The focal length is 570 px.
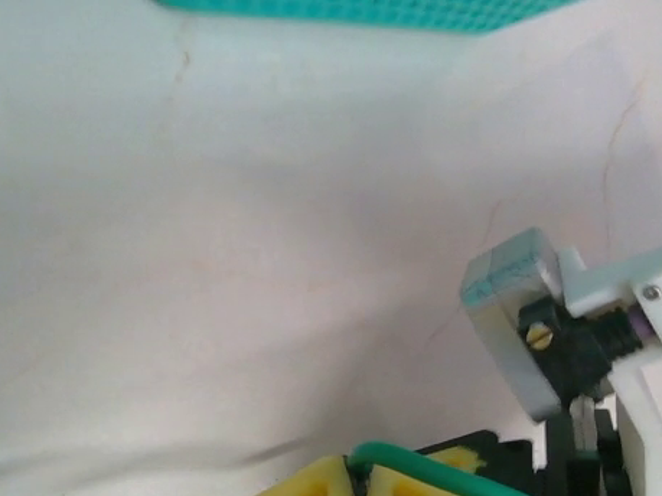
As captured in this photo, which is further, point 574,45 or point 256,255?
point 574,45

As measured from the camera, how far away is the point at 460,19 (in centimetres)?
27.0

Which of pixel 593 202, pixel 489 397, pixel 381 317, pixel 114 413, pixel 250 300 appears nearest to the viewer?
pixel 114 413

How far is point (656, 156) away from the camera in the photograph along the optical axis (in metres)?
0.405

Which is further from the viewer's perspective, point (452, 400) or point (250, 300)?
point (452, 400)

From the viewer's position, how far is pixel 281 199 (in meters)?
0.221

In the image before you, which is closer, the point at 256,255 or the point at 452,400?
the point at 256,255

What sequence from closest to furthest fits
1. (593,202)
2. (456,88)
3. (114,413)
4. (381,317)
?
(114,413) → (381,317) → (456,88) → (593,202)

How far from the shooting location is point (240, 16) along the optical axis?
0.227 m

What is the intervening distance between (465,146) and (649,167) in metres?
0.190

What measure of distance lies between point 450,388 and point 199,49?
0.559 feet

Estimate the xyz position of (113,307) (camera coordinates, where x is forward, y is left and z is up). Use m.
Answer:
(0.177, 0.067, -0.019)

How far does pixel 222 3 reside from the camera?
0.684ft

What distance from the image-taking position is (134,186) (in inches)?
7.52

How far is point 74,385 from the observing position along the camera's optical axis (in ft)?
0.543

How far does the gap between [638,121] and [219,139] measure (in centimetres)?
32.5

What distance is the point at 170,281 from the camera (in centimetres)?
18.9

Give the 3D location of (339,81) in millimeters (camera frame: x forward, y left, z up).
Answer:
(252, -4, 72)

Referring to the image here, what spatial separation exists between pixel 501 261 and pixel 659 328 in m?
0.039

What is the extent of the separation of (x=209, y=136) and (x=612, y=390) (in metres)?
0.156

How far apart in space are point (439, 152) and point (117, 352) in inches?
6.88

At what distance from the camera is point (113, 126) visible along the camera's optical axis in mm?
192

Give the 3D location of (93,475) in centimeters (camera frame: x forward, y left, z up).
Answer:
(16.2, 6.9, -6.6)
